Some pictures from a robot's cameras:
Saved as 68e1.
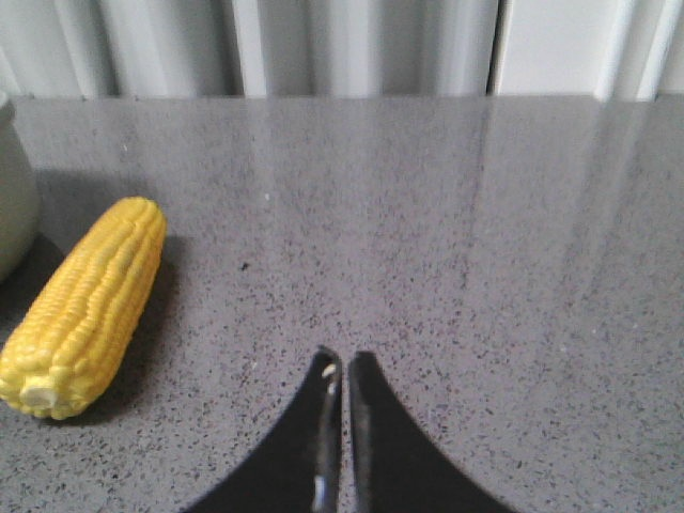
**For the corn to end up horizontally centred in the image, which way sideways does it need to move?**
right

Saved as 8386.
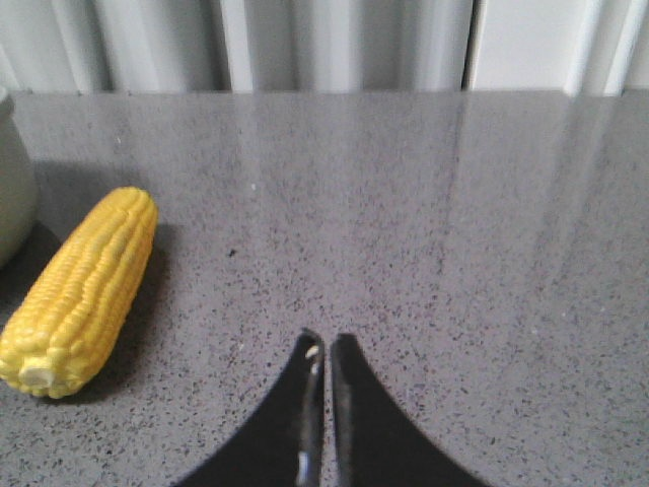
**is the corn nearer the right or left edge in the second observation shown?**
left

